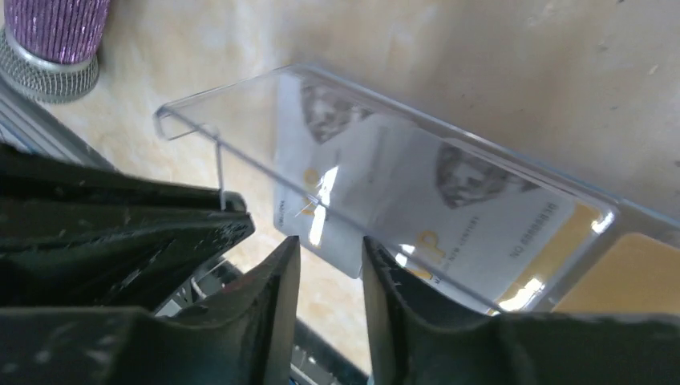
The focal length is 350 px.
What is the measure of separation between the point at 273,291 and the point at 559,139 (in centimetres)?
9.6

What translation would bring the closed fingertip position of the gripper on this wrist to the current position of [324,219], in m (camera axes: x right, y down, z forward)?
(-0.003, -0.009, 0.010)

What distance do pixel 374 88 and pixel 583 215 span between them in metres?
0.080

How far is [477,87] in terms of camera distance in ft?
0.351

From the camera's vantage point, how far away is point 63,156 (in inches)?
14.52

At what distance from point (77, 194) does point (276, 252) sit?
2.68 inches

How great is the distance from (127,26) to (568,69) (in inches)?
8.62

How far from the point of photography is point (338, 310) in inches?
8.60

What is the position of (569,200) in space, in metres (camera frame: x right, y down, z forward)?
(0.070, 0.002, 0.105)

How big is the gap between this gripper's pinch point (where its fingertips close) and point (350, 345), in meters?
0.117

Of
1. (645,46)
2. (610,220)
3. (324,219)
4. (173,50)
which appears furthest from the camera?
(173,50)

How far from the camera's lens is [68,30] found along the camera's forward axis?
0.575 feet

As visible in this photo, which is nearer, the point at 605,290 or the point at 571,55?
the point at 571,55

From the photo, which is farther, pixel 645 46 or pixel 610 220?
pixel 610 220

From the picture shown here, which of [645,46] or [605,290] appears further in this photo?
[605,290]

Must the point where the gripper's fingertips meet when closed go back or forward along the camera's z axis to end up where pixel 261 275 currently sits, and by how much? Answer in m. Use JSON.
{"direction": "back", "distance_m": 0.044}

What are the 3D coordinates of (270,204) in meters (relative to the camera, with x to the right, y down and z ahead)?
(-0.041, 0.006, 0.203)

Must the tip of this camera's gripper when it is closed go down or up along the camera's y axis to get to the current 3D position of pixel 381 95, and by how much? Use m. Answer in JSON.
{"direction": "up", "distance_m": 0.057}

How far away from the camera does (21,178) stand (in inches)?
3.96

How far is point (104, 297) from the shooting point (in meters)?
0.124

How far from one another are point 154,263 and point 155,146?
14.3cm

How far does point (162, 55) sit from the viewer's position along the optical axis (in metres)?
0.190

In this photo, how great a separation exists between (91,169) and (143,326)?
10.3cm

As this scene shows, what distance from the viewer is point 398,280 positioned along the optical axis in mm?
102

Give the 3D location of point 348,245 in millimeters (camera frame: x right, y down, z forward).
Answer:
(4, 23, 159)

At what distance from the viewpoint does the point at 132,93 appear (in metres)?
0.229

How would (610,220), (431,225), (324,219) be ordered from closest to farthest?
(610,220), (431,225), (324,219)
